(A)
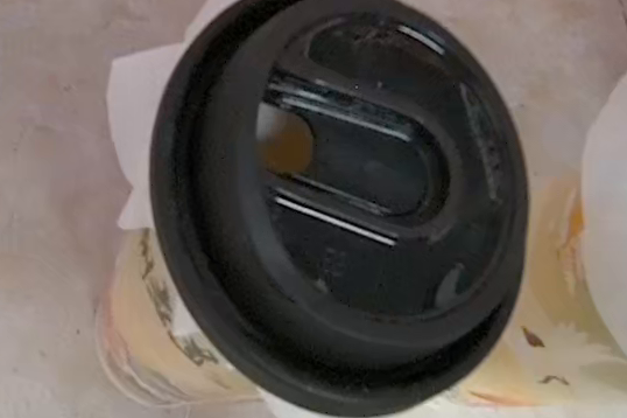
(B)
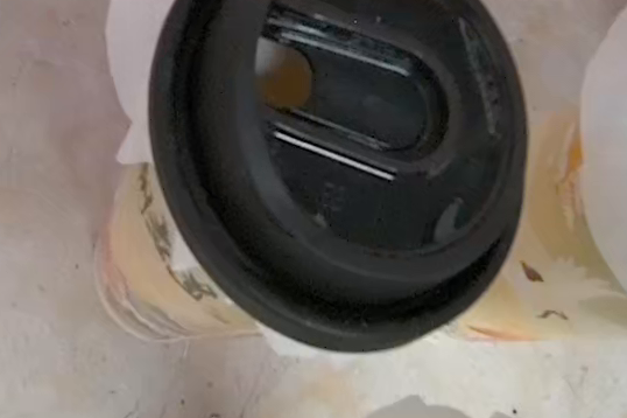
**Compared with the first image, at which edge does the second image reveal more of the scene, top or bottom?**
Bottom.

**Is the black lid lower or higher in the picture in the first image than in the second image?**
Lower.

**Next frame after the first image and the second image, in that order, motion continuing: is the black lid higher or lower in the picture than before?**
Higher.

